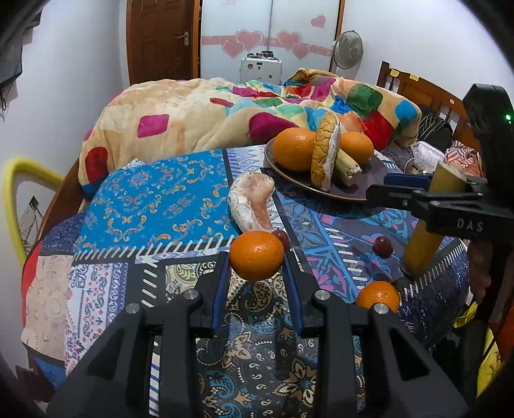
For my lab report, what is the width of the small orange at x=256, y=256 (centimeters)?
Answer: Roughly 3.1 cm.
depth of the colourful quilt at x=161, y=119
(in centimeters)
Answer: 45.8 cm.
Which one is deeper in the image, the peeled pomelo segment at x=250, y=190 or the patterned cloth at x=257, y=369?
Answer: The peeled pomelo segment sits farther back.
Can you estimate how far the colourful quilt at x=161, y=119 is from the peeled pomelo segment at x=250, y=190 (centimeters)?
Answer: My estimate is 41.9 cm.
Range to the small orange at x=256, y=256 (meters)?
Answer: Roughly 0.106 m.
